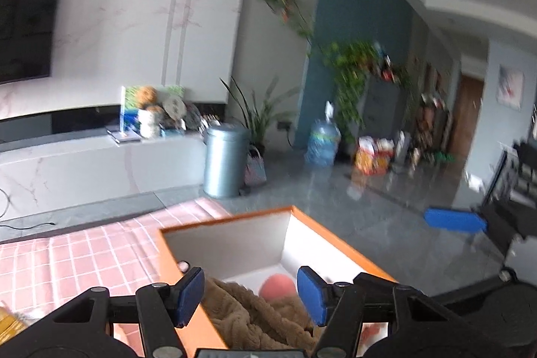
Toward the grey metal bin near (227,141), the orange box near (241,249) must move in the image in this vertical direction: up.
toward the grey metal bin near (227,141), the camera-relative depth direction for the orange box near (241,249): farther
